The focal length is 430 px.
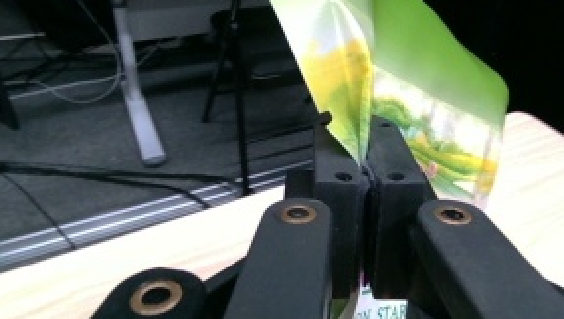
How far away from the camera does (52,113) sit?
158.6cm

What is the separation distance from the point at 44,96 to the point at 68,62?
0.252m

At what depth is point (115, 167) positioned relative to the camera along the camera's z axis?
139.4 cm

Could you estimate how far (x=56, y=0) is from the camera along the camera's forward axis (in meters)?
1.691

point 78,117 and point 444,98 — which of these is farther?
point 78,117

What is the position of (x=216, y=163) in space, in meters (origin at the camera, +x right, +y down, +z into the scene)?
(-0.209, 0.012, 1.430)

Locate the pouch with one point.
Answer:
[398,60]

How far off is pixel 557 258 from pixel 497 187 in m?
0.105

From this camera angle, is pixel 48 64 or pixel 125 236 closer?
pixel 125 236

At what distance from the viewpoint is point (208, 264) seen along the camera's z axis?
1.302 feet

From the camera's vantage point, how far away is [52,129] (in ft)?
4.975

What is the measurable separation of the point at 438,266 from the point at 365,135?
38mm

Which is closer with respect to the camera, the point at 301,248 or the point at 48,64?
the point at 301,248

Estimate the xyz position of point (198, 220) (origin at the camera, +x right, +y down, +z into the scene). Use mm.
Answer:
(-81, 60, 435)

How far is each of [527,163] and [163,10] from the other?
1.319 metres

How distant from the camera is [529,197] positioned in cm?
47.9

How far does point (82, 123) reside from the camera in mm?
1550

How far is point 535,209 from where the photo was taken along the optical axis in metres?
0.465
